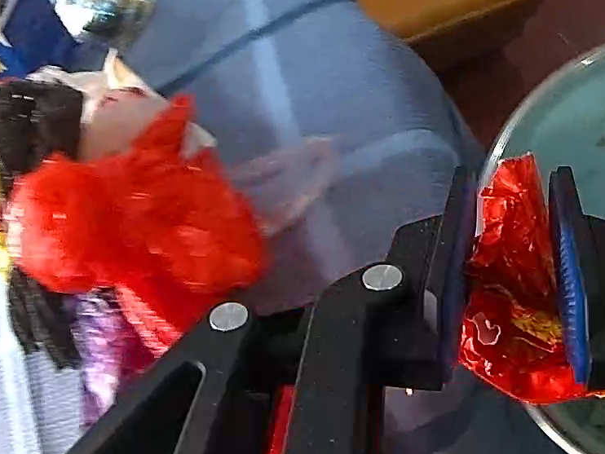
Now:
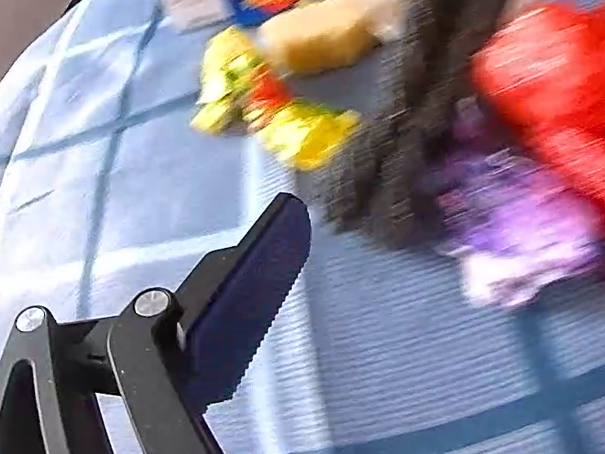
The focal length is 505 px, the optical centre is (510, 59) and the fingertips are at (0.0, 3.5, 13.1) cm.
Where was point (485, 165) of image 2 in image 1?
[87, 301]
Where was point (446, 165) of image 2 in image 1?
[67, 298]
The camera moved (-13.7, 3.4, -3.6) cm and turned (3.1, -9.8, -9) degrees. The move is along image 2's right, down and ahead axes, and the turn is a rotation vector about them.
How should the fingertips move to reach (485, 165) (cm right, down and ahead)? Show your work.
In image 1: (87, 301)
Lens distortion: too large to triangulate
Estimated depth ≈ 17.3 cm
Right of the camera = (x - centre x) × depth / focal length = (485 - 510) × 17.3 / 505 = -0.9 cm
Down from the camera = (y - centre y) × depth / focal length = (165 - 59) × 17.3 / 505 = 3.6 cm
From the fingertips = (right, down, depth) - fingertips = (-0.9, 3.6, 17.3) - (0.0, 3.5, 13.1) = (-0.9, 0.1, 4.2) cm
Is that point where the fingertips would close? no
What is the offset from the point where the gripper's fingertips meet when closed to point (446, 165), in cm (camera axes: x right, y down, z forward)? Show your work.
In image 1: (67, 298)
Lens distortion: too large to triangulate
Estimated depth ≈ 17.9 cm
Right of the camera = (x - centre x) × depth / focal length = (446 - 510) × 17.9 / 505 = -2.3 cm
Down from the camera = (y - centre y) × depth / focal length = (165 - 59) × 17.9 / 505 = 3.8 cm
From the fingertips = (right, down, depth) - fingertips = (-2.3, 3.8, 17.9) - (0.0, 3.5, 13.1) = (-2.3, 0.3, 4.8) cm
Is that point where the fingertips would close? no
